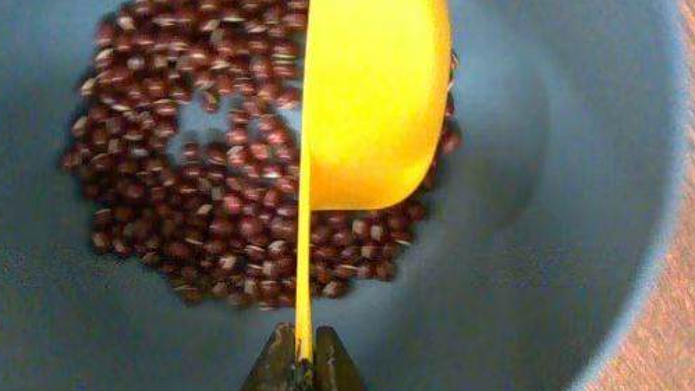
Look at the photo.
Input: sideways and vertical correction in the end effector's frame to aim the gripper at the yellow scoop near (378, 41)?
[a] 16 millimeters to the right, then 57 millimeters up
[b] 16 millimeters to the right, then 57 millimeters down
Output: a
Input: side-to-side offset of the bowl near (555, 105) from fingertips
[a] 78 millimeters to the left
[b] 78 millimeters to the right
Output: b
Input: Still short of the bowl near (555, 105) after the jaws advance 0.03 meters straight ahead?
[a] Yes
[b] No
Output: a
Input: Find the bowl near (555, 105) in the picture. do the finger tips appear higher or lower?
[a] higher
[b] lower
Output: b
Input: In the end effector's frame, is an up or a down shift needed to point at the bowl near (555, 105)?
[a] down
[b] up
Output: b
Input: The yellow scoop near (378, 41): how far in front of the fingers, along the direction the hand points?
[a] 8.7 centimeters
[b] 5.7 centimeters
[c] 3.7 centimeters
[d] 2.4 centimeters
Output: c
